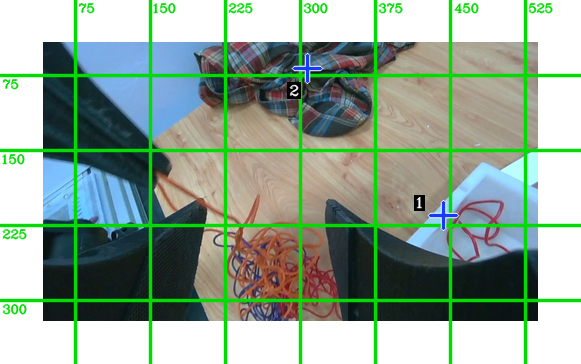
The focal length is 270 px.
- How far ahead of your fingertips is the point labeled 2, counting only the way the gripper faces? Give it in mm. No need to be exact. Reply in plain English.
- Around 309 mm to go.
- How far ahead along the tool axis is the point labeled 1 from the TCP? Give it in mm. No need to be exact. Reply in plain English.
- I'd say 42 mm.
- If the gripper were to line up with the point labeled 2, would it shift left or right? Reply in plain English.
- The point labeled 2? right.
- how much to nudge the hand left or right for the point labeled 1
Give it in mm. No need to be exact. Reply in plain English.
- 157 mm right or so.
